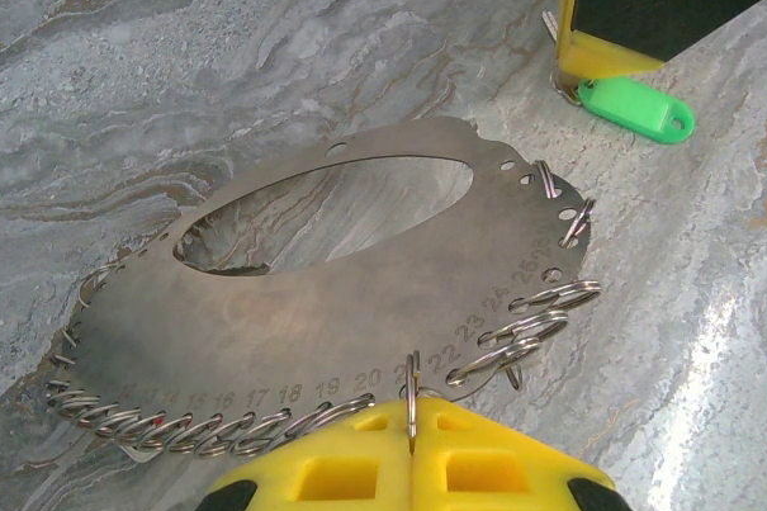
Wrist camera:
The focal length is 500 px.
Q1. right or left: where does the green tag at (619, 100) have to go to get to the metal plate at (176, 339)?
A1. Left

Q2. Which vertical direction in the frame moves the gripper toward the green tag at (619, 100)?
A2. Up

Q3. Image-space vertical direction of the green tag at (619, 100) relative to the metal plate at (176, 339): up or down?
A3. Up

Q4. Would advancing the gripper 10 inches along its pointing direction leave the fingertips short of the point level with the green tag at (619, 100)? Yes or no?
A4. No

